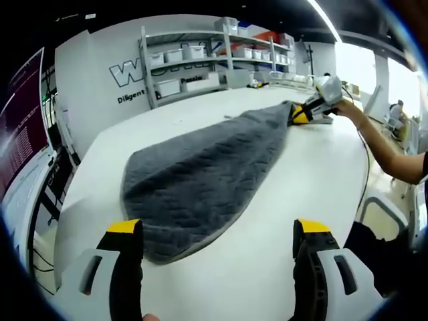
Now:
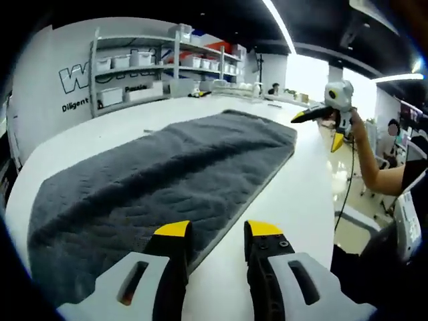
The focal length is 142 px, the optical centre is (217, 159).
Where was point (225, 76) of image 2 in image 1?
[277, 66]
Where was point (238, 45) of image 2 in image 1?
[285, 35]
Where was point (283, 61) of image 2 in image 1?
[331, 50]
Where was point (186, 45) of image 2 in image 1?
[235, 37]
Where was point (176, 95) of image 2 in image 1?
[234, 86]
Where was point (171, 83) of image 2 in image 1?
[227, 74]
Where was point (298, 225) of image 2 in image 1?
[337, 181]
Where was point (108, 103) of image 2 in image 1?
[166, 94]
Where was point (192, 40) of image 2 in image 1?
[240, 32]
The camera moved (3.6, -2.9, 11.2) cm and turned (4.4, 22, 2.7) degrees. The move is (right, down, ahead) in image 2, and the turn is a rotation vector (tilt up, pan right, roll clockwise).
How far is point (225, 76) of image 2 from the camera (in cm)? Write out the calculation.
In image 1: (277, 66)
Lens distortion: too large to triangulate
Estimated depth ≈ 384.4 cm
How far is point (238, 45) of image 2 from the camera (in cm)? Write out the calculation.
In image 1: (285, 35)
Lens distortion: too large to triangulate
Estimated depth ≈ 370.7 cm
